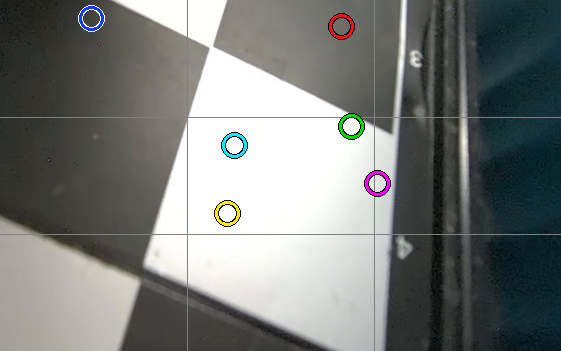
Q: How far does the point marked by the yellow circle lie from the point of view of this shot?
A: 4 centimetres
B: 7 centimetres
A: B
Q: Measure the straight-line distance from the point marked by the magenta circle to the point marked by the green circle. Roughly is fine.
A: 1 centimetre
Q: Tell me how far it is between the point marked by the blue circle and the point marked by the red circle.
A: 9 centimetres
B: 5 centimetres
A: B
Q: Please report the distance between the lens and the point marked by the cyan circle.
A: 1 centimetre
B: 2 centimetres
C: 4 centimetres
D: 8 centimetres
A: D
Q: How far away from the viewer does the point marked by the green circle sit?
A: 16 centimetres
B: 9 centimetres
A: B
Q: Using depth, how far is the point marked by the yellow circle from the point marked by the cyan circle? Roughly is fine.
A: 1 centimetre
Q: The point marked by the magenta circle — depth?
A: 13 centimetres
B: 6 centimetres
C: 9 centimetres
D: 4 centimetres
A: C
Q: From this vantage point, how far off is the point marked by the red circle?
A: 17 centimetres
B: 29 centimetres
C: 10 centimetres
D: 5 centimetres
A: C
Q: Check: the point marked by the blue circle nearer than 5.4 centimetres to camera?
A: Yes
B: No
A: B
